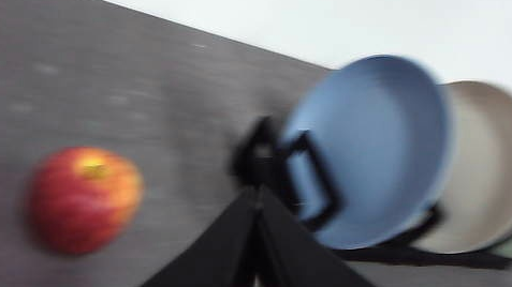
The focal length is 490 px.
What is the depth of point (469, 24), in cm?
89.6
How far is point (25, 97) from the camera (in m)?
0.482
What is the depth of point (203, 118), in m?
0.597
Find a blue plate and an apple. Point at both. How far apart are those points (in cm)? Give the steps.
Blue plate: pixel (371, 147), depth ≈ 50.7 cm
Apple: pixel (83, 197), depth ≈ 35.1 cm
Difference in the image plane ≈ 24.6 cm
Depth difference = 50.7 - 35.1 = 15.6 cm
Distance = sqrt(difference in the image plane^2 + depth difference^2) = sqrt(24.6^2 + 15.6^2) = 29.1 cm
